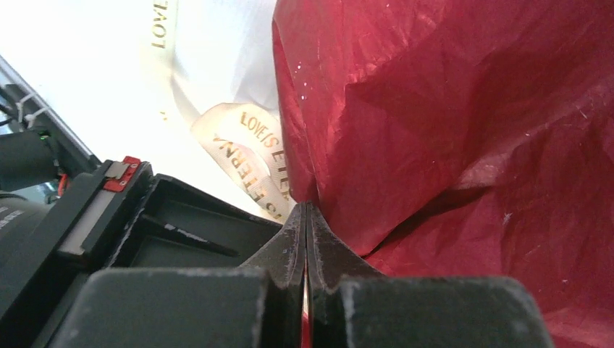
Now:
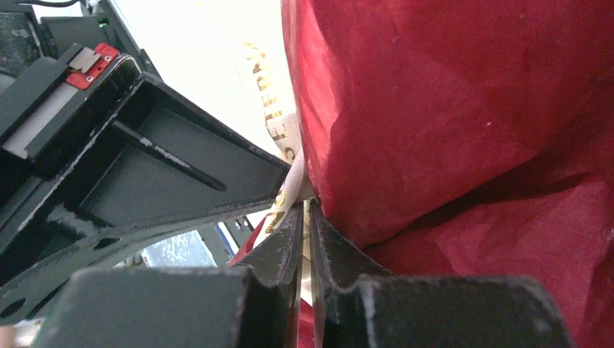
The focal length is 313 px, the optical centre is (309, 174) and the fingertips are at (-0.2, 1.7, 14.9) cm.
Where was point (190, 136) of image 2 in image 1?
[198, 218]
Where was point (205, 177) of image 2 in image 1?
[219, 248]
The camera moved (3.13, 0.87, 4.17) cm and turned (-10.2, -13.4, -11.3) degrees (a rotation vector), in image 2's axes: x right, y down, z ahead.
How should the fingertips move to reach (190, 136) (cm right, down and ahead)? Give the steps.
Same point in image 1: (198, 218)
Lens distortion: small
Corrected for the turn = (198, 218) rotated by (10.2, 13.4, 11.3) degrees = (275, 147)
Parallax in x = 275 - 190 = 85 px
Pixels from centre = 275 - 309 = -34 px
Depth = (focal length × move right - pixels from centre × move ahead) / parallax = (313 × 3.13 - (-34) × 4.17) / 85 = (979.69 - (-141.78)) / 85 = 1121.47 / 85 = 13.2 cm
Right of the camera = (x - centre x) × depth / focal length = (190 - 309) × 13.2 / 313 = -5.0 cm
Down from the camera = (y - centre y) × depth / focal length = (136 - 174) × 13.2 / 313 = -1.6 cm
Offset = (right, down, depth) - fingertips = (-5.0, -1.6, 13.2) - (-0.2, 1.7, 14.9) = (-4.8, -3.3, -1.7) cm
Is that point where the fingertips would close? no
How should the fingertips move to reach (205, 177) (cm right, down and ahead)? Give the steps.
Same point in image 1: (219, 248)
Lens distortion: small
Corrected for the turn = (219, 248) rotated by (10.2, 13.4, 11.3) degrees = (289, 178)
Parallax in x = 289 - 205 = 84 px
Pixels from centre = 289 - 309 = -20 px
Depth = (focal length × move right - pixels from centre × move ahead) / parallax = (313 × 3.13 - (-20) × 4.17) / 84 = (979.69 - (-83.4)) / 84 = 1063.09 / 84 = 12.7 cm
Right of the camera = (x - centre x) × depth / focal length = (205 - 309) × 12.7 / 313 = -4.2 cm
Down from the camera = (y - centre y) × depth / focal length = (177 - 174) × 12.7 / 313 = 0.1 cm
Offset = (right, down, depth) - fingertips = (-4.2, 0.1, 12.7) - (-0.2, 1.7, 14.9) = (-4.0, -1.6, -2.2) cm
Is that point where the fingertips would close? no
